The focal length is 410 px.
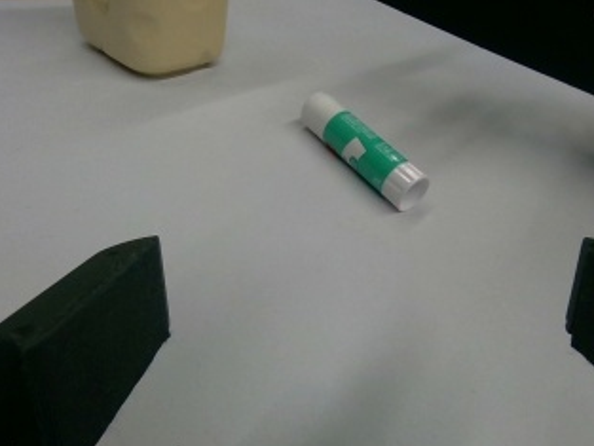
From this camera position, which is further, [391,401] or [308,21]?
[308,21]

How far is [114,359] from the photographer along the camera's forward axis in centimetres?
7.6

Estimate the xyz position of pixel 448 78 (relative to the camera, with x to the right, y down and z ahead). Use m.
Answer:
(0.160, -0.151, 0.420)

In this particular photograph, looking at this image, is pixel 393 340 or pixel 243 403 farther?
pixel 393 340

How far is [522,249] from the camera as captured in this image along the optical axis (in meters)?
0.237

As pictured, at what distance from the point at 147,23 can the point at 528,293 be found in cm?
27.6

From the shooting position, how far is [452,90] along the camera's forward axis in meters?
0.398

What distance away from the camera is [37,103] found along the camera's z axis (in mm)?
248

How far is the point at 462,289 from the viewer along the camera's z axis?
0.668 ft

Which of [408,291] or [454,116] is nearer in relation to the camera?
[408,291]

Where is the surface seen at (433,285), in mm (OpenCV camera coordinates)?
(69, 31, 202)

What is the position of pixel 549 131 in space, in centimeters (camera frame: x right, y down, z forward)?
(24.1, -8.7, 37.3)

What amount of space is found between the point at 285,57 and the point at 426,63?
6.56 inches

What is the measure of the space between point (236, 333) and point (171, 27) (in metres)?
0.210

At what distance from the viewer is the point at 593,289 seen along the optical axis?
0.073 m

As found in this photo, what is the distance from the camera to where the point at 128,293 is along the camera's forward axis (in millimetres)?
80

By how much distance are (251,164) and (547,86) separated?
1.368 ft

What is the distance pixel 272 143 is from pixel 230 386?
0.528 ft

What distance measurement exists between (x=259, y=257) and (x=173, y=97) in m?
0.148

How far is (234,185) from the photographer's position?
229mm

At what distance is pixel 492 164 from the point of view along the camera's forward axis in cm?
30.5

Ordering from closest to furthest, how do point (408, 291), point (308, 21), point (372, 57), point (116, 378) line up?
1. point (116, 378)
2. point (408, 291)
3. point (372, 57)
4. point (308, 21)

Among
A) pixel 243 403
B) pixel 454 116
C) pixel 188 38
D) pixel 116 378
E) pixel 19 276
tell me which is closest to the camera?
pixel 116 378
